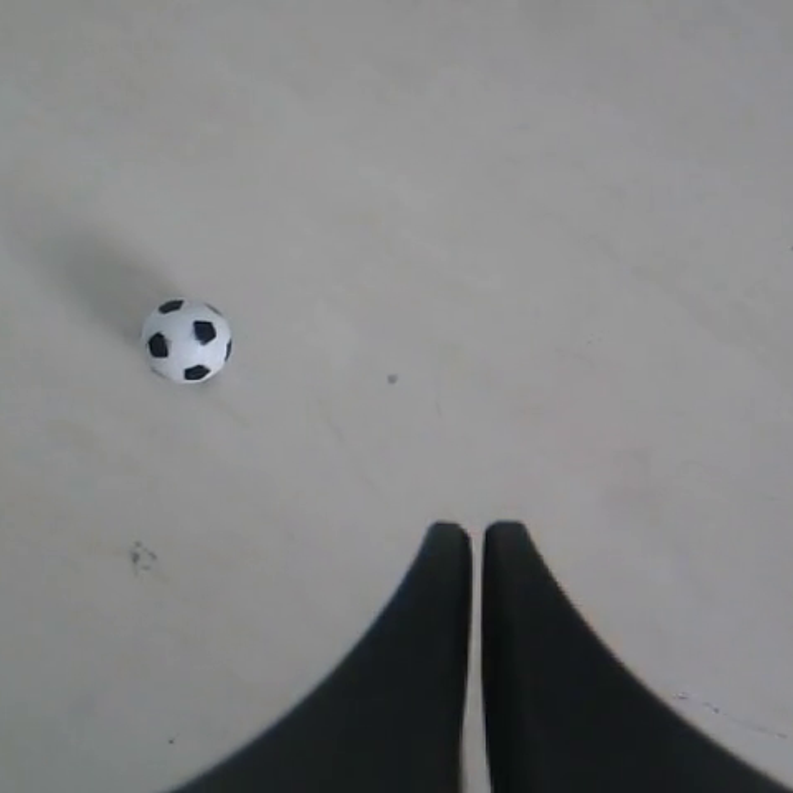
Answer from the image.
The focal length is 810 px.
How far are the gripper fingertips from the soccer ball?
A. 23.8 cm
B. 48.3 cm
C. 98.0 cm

A. 23.8 cm

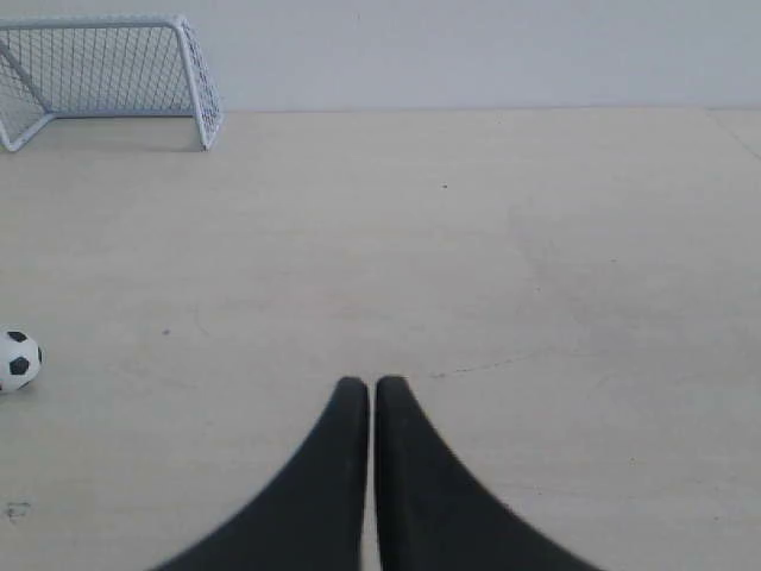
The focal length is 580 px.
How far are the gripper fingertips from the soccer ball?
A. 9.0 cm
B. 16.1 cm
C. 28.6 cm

C. 28.6 cm

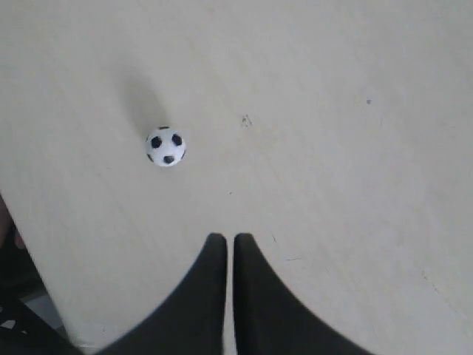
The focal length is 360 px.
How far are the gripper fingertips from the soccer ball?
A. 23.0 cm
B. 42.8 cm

A. 23.0 cm

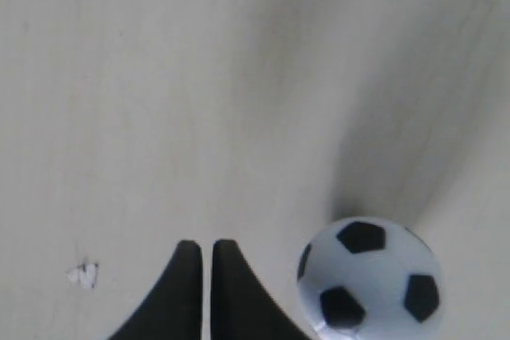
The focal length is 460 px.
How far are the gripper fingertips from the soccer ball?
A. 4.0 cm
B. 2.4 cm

A. 4.0 cm

